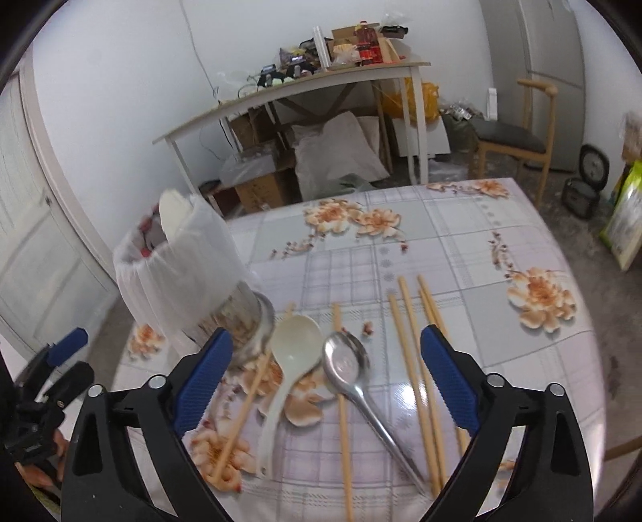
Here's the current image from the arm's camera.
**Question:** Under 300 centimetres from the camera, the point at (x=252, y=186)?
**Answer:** Yes.

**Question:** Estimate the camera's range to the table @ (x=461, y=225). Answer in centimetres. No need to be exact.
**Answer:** 33 centimetres, roughly.

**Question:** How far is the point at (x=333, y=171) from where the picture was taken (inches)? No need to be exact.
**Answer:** Its depth is about 52 inches.

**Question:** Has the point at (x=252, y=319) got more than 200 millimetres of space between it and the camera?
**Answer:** Yes.

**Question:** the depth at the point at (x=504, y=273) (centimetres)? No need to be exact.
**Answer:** That's 26 centimetres.

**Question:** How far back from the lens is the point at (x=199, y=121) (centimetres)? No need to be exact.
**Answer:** Depth: 80 centimetres.

